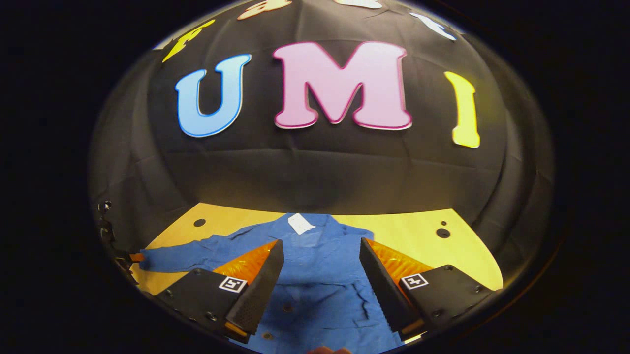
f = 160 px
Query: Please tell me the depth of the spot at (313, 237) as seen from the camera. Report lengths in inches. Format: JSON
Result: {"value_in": 15.4}
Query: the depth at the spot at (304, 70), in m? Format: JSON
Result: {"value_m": 0.302}
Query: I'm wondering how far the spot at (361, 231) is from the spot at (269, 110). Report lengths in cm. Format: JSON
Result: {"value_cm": 44.6}
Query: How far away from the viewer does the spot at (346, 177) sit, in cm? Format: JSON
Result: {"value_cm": 43.7}
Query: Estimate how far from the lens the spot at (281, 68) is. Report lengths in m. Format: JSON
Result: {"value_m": 0.303}
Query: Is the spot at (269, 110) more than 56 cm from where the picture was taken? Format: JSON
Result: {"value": false}
